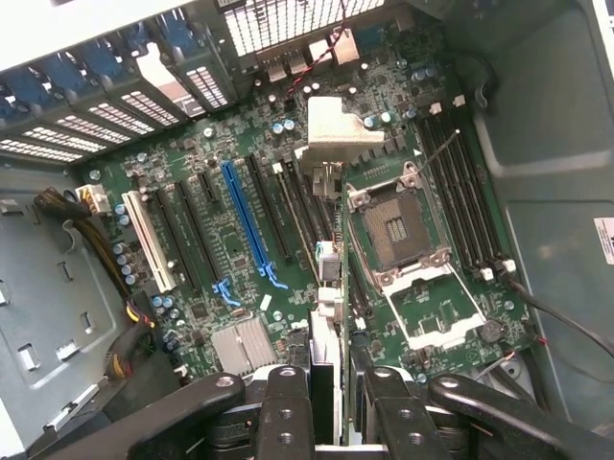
Operator: How far away does the CPU socket at <399, 230> sit from the point where this was shot?
Robot: 32.2 cm
Operator: Which one is farther, camera-wise: the point at <532, 39> or the point at <602, 362>?
Robot: the point at <602, 362>
Operator: Which is the more faraway one, the point at <279, 320> or the point at <142, 327>?
Robot: the point at <279, 320>
